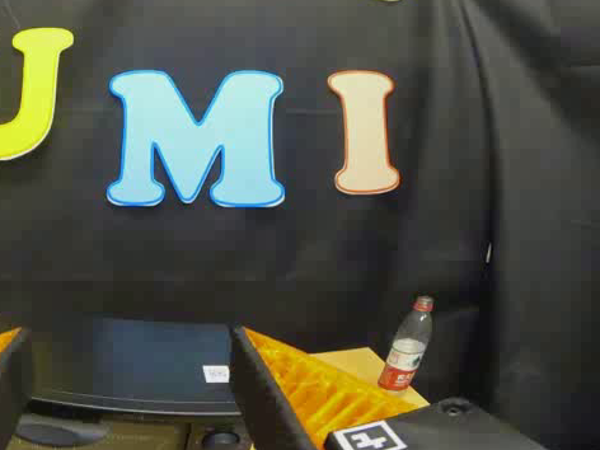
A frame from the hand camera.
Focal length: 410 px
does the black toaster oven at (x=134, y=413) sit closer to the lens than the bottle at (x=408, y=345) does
yes
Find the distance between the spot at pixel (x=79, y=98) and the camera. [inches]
25.0 inches, roughly.
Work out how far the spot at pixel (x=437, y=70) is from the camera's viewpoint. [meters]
The depth is 0.858 meters.
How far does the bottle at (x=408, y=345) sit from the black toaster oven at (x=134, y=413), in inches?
17.8 inches
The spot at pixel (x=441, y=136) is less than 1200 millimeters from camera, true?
yes
